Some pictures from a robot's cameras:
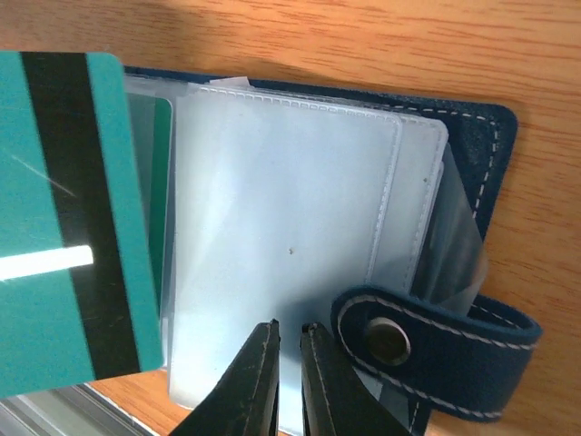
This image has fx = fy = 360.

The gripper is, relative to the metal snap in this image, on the left.
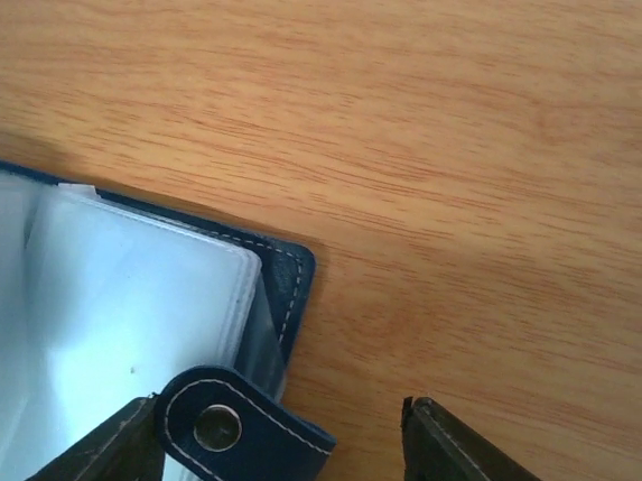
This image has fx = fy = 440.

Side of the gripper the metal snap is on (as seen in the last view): left
